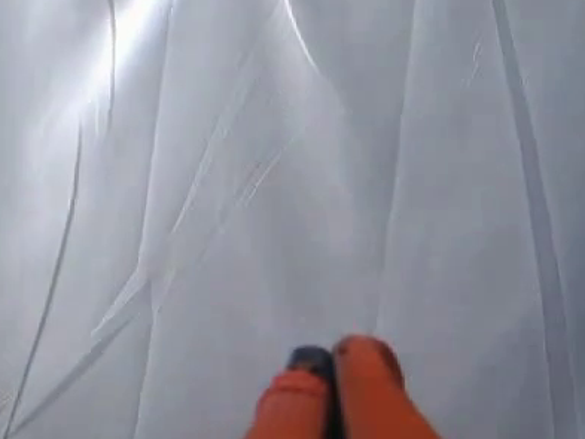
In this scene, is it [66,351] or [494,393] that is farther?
[66,351]

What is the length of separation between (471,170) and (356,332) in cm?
21.3

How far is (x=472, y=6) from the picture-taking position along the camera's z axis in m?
0.79

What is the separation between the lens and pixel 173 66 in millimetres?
842

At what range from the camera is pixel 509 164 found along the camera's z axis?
77.3 centimetres

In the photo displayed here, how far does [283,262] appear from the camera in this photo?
2.624ft

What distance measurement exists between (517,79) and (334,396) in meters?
0.74

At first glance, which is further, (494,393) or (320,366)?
(494,393)

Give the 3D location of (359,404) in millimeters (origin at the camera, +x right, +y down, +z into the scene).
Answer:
(9, 24, 97)

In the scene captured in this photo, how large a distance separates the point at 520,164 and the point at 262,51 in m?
0.31

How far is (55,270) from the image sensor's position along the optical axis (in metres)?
0.84

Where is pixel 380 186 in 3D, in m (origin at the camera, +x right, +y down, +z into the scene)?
(0.095, -0.036, 0.791)

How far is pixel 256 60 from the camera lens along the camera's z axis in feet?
2.71

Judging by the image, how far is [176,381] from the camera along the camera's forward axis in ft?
2.63

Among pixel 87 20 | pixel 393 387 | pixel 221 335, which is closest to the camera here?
pixel 393 387

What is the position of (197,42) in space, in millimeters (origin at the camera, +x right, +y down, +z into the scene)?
(-108, -202, 839)

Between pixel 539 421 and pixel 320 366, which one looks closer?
pixel 320 366

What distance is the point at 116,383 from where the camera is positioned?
0.81 metres

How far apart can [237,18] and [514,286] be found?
426mm

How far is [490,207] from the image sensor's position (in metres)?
0.77

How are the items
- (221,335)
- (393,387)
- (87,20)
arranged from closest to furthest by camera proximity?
(393,387), (221,335), (87,20)

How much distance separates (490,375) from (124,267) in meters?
0.41

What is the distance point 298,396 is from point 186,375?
2.381ft
